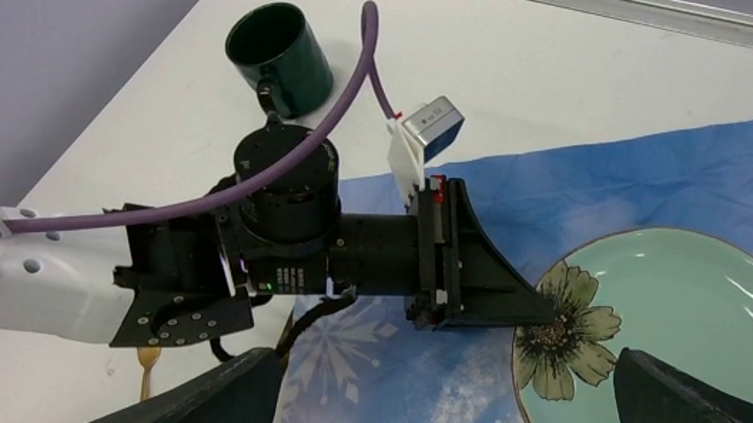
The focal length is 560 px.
how much do we shift the wrist sideways to center the fingers on the plate at (690, 352)
[centimeters] A rough figure will do. Relative to the jaws, the side-to-side position of the plate at (690, 352) is 17 centimeters right.
depth of the plate at (690, 352)
[centimeters] A rough figure will do. The plate at (690, 352) appears at a camera distance of 39 centimeters.
